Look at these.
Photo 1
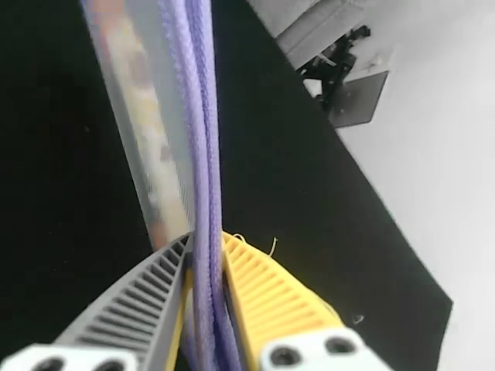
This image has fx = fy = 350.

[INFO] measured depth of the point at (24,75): 273 mm.
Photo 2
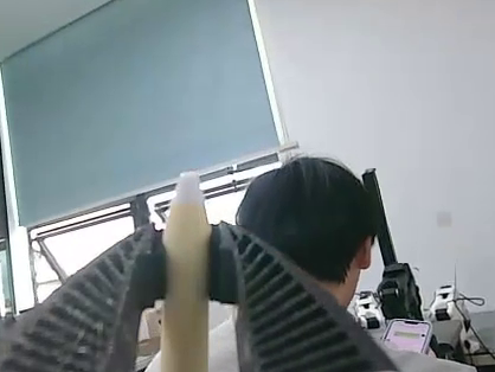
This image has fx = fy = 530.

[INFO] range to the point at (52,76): 3074 mm.
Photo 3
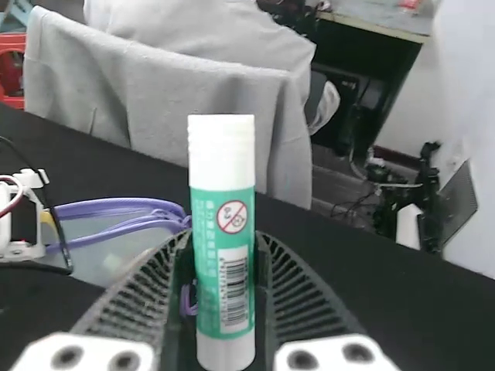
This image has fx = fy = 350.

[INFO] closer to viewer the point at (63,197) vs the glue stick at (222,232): The glue stick at (222,232).
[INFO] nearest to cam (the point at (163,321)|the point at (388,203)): The point at (163,321).
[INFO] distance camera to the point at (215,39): 577 mm.
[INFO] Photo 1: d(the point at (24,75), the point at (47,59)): 23 mm.
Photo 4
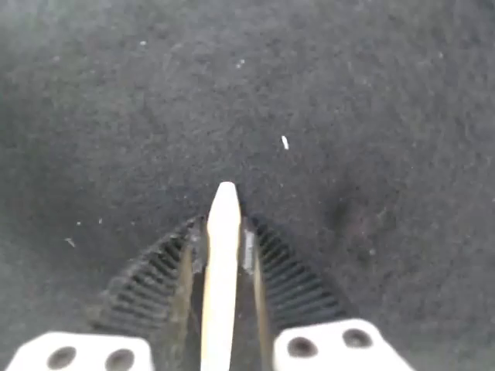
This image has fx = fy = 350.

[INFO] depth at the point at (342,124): 120 mm.
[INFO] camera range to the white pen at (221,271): 128 mm.
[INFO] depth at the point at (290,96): 117 mm.
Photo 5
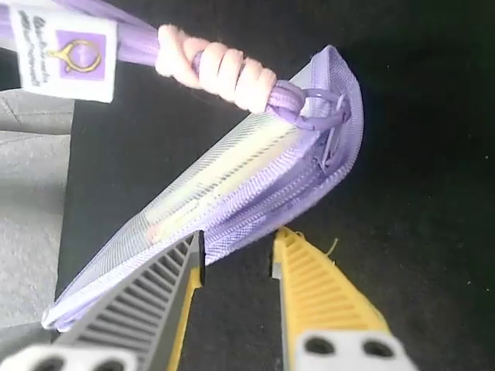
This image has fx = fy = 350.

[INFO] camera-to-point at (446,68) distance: 202 mm.
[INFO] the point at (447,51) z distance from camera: 201 mm.
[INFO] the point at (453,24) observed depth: 199 mm.
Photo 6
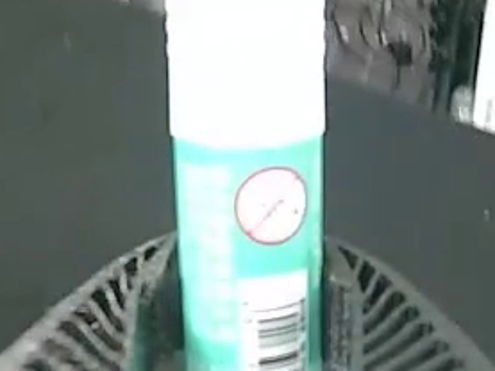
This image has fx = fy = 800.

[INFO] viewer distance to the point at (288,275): 125 mm.
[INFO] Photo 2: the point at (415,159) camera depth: 1928 mm.
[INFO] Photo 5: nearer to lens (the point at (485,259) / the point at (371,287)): The point at (485,259).
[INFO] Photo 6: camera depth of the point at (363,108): 437 mm.
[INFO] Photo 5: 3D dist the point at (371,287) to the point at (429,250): 49 mm.
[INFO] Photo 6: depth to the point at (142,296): 121 mm.
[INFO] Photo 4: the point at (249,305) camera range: 139 mm.
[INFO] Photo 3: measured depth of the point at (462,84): 1472 mm.
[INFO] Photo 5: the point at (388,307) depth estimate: 228 mm.
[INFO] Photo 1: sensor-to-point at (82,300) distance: 264 mm.
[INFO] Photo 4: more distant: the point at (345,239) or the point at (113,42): The point at (345,239).
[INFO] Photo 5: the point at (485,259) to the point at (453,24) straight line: 132 mm.
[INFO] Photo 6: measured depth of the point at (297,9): 114 mm.
